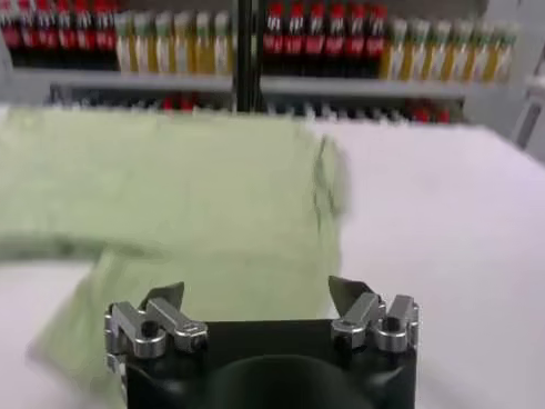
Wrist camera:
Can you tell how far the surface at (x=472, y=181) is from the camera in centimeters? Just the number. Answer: 40.3
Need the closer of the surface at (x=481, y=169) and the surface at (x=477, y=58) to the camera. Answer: surface at (x=481, y=169)
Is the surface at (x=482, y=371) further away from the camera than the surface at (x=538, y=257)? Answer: no
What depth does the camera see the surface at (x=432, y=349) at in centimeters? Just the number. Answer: 22.8
